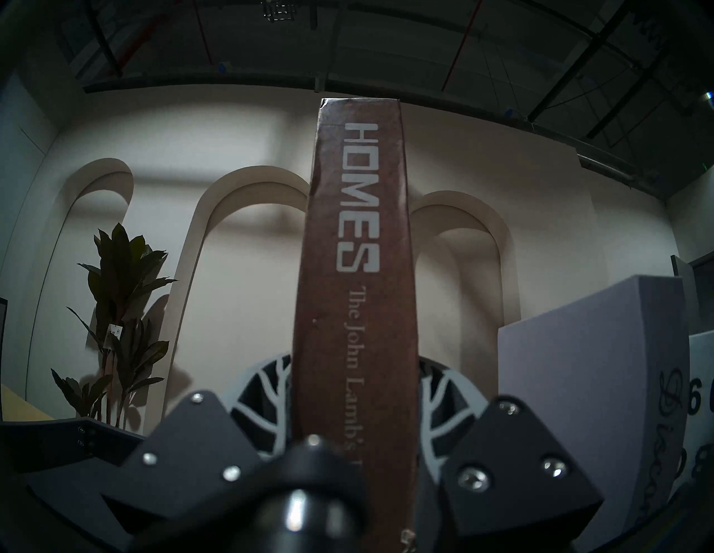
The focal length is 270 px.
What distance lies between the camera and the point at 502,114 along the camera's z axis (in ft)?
6.900

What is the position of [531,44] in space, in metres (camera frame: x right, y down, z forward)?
(2.270, -2.989, 2.718)

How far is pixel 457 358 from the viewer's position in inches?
65.94

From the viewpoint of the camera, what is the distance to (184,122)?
1807mm

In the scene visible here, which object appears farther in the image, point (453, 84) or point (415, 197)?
point (453, 84)

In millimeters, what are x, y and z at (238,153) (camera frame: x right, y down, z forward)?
(-781, -848, 1759)

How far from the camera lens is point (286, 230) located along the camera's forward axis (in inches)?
71.92

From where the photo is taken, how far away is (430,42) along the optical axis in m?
2.954

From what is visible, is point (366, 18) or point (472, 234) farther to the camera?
point (366, 18)

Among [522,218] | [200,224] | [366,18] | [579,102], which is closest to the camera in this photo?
[200,224]

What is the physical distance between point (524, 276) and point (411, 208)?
2.840 feet

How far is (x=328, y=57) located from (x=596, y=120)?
3.676 meters

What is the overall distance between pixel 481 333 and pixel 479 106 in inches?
73.44

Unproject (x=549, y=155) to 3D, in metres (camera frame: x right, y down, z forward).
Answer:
(1.654, -1.036, 2.043)

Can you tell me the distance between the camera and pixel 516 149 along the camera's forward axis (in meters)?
2.012

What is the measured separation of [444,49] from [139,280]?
161.53 inches

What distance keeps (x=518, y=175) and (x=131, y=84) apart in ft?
11.058

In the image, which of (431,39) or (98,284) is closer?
(98,284)

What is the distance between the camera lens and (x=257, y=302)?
166.8 cm

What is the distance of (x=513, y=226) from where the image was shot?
1778 mm

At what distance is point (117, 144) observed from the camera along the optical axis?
170.6cm

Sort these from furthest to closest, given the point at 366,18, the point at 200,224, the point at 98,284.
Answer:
the point at 366,18 → the point at 200,224 → the point at 98,284

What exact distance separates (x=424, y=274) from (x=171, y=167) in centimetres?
187.1
